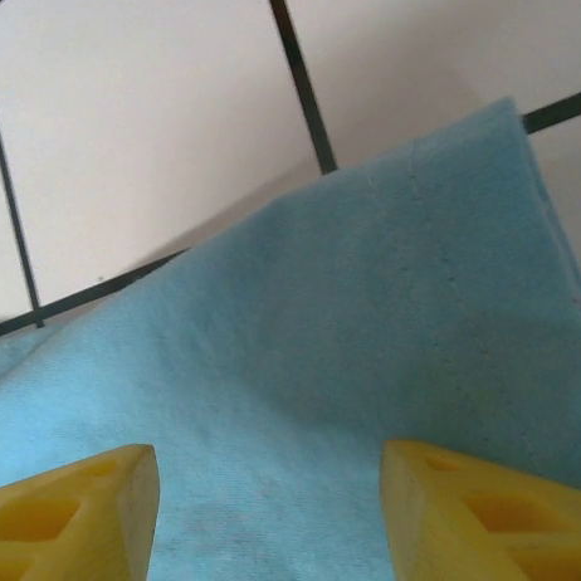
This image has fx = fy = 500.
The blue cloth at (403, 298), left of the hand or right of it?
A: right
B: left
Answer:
A
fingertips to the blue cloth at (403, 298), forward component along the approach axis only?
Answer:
18 mm
